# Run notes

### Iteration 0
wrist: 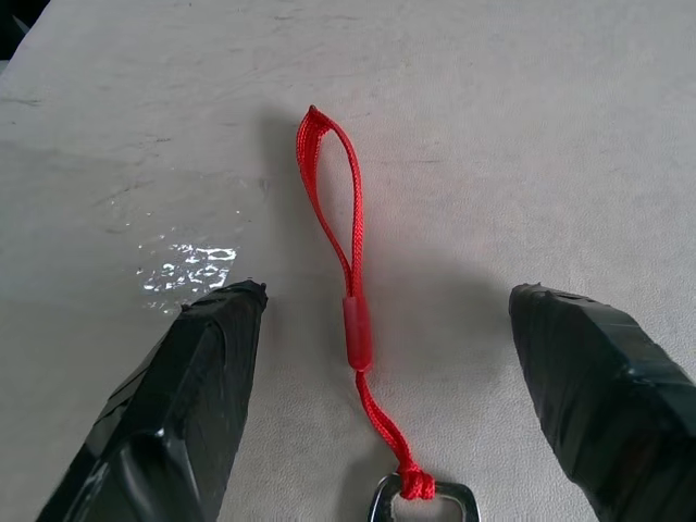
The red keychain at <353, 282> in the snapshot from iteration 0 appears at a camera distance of 10 centimeters.

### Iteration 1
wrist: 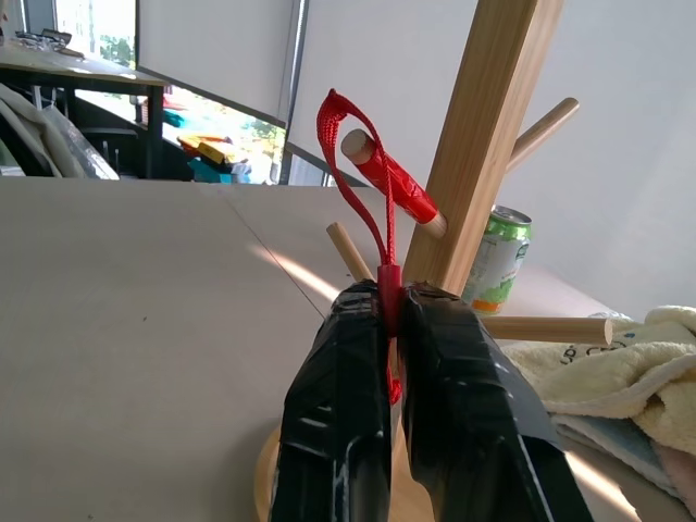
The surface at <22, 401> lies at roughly 25 centimeters from the camera.
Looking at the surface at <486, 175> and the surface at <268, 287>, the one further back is the surface at <268, 287>.
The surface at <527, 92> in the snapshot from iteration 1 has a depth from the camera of 14 centimeters.
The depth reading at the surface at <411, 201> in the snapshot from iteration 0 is 12 centimeters.
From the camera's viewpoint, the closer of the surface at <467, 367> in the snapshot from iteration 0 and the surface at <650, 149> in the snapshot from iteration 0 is the surface at <467, 367> in the snapshot from iteration 0.
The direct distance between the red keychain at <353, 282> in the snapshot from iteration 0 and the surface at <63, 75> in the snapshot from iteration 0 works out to 12 centimeters.
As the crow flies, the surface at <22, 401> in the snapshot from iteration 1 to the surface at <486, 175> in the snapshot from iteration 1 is 29 centimeters.
